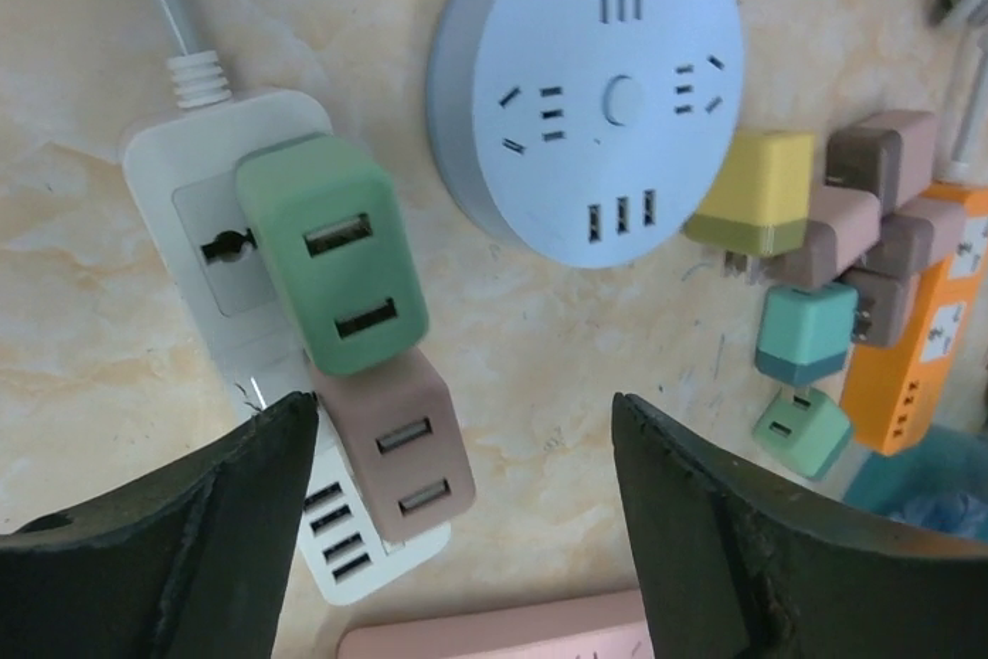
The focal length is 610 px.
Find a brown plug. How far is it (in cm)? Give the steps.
Pixel: (396, 448)
Opposite edges: (347, 457), (453, 411)
Span in the image = sqrt((453 - 347)^2 + (457 - 411)^2) = 116 px
True span ≈ 2.5 cm
Depth = focal length * true span / span in the image = 610 * 2.5 / 116 = 13.1 cm
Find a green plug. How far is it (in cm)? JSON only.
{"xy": [333, 255], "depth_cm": 11.3}
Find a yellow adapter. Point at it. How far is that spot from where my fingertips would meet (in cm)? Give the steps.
Where the fingertips would meet: pixel (460, 398), depth ≈ 14.9 cm
Yellow adapter: pixel (750, 192), depth ≈ 22.6 cm
Ahead = object depth - fingertip depth = 22.6 - 14.9 = 7.7 cm
Right of the fingertips ≈ 10.7 cm
Down from the fingertips ≈ -6.6 cm
Total distance = sqrt(ahead^2 + right^2 + down^2) = sqrt(7.7^2 + 10.7^2 + (-6.6)^2) = 14.7 cm
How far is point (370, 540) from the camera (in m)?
0.199
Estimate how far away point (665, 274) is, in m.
0.267
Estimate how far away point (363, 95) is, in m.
0.181
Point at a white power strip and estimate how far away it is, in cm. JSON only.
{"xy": [197, 165], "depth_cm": 14.0}
